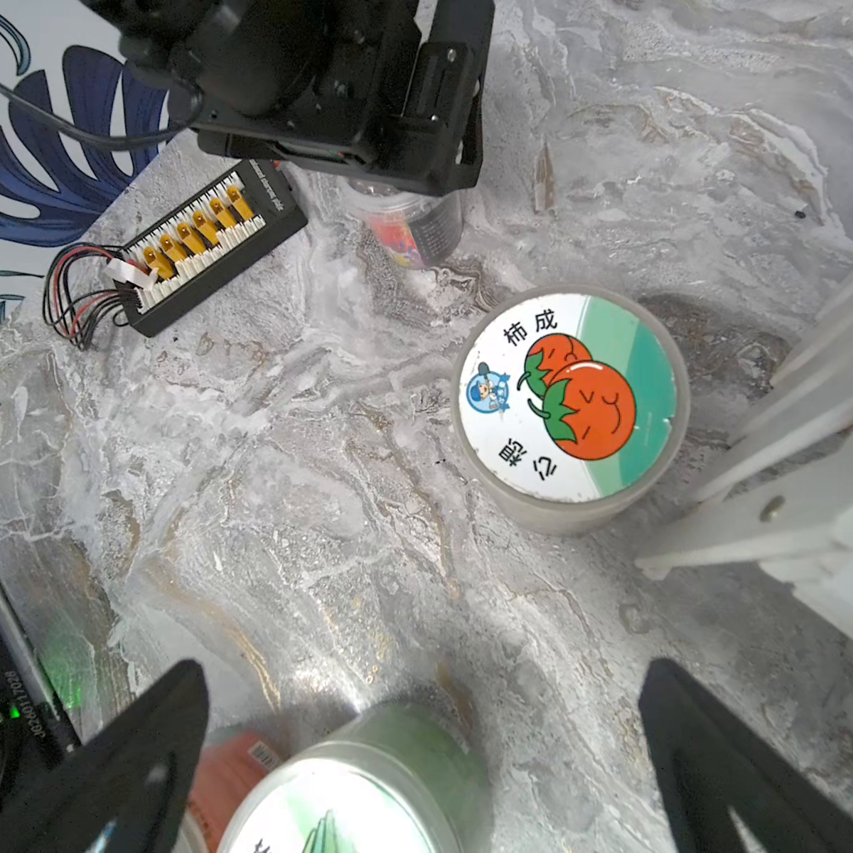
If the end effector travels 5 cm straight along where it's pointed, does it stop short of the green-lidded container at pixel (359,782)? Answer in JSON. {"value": false}
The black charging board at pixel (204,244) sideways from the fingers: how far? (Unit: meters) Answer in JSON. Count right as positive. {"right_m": -0.160}
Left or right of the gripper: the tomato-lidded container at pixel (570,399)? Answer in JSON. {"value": "right"}
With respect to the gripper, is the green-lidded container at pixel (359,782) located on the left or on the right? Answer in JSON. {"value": "left"}
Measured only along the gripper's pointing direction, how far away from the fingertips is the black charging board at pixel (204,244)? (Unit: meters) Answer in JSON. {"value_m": 0.286}
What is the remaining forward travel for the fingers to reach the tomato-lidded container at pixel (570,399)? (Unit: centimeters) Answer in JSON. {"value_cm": 9.6}
